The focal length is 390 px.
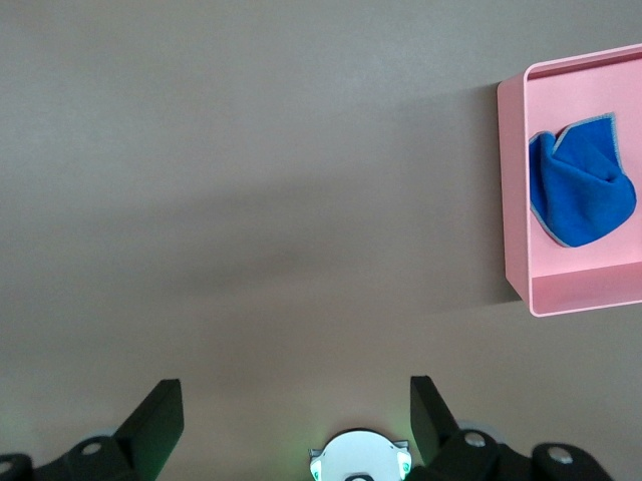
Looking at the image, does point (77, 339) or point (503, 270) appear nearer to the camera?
point (503, 270)

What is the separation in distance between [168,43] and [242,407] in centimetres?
59.9

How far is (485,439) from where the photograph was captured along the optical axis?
0.102 meters

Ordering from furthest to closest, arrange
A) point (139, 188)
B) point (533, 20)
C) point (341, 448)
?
1. point (341, 448)
2. point (139, 188)
3. point (533, 20)

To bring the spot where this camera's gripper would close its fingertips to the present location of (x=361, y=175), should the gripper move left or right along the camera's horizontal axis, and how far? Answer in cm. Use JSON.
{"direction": "right", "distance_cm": 6.7}

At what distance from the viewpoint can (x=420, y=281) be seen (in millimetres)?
617

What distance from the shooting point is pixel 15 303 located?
2.135ft

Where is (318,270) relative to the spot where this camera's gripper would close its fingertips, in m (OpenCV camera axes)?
(0.003, -0.016, 0.452)

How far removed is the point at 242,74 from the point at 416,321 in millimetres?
460

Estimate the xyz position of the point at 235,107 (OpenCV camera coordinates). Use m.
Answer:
(-0.125, -0.190, 0.548)

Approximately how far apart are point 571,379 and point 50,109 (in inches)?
36.62

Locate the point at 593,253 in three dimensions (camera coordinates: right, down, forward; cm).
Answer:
(41.9, 1.7, 59.7)

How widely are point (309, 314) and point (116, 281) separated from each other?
1.051 feet

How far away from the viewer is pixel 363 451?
674 mm

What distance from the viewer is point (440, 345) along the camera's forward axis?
25.54 inches

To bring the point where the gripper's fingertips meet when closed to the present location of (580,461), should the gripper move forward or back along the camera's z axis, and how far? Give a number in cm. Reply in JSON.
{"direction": "back", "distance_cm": 7.2}

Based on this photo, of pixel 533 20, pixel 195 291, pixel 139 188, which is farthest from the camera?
pixel 195 291

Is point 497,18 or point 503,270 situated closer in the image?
point 497,18

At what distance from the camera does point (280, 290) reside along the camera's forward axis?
628 millimetres

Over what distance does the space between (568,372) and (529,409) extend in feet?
0.309

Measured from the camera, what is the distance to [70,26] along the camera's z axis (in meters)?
0.523

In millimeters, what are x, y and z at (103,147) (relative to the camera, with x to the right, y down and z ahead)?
(-325, -140, 570)

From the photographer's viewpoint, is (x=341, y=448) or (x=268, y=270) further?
(x=341, y=448)

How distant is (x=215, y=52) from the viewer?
52.7 cm

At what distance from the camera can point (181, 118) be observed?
0.554 metres

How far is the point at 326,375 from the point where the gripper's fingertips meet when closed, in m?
0.537

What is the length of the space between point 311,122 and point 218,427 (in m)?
0.566
